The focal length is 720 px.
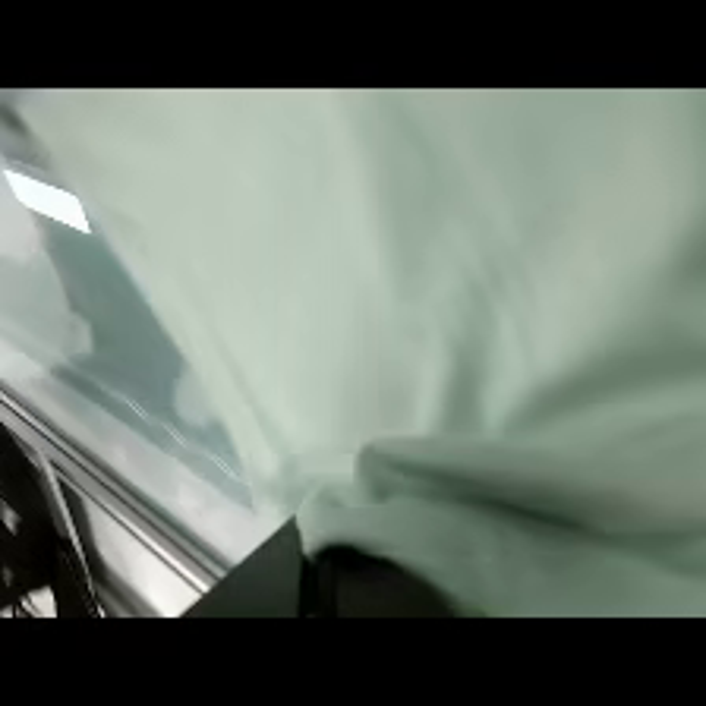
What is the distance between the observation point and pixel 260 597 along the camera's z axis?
138 mm

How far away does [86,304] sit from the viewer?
411 mm

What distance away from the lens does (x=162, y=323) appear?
0.35 m

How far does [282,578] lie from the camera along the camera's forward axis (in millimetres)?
148

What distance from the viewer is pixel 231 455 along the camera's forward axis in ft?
1.19

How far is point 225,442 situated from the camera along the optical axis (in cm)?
36.2

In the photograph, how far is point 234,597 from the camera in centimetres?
13.8

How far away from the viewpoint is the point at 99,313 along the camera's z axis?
0.41 meters

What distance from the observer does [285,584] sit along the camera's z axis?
5.69 inches
